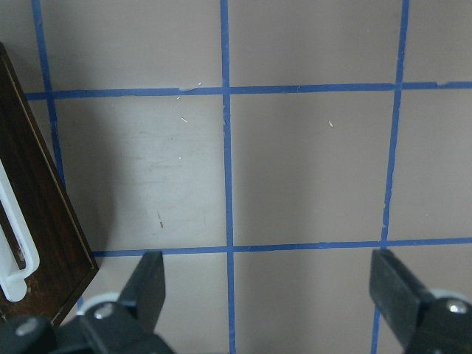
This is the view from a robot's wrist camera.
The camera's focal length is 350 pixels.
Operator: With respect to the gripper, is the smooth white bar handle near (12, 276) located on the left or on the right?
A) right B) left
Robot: B
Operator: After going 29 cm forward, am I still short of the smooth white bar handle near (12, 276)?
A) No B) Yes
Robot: A
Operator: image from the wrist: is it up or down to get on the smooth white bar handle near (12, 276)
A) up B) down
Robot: B
